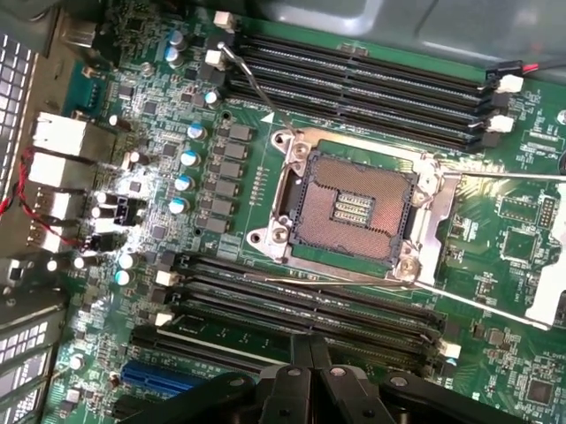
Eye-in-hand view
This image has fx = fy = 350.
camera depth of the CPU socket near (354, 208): 0.189m
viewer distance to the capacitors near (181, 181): 0.185m
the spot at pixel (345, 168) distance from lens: 0.188m
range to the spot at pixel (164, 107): 0.195m
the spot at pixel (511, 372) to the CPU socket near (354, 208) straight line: 0.123m
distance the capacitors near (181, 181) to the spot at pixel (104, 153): 0.047m
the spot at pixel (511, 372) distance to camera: 0.186m
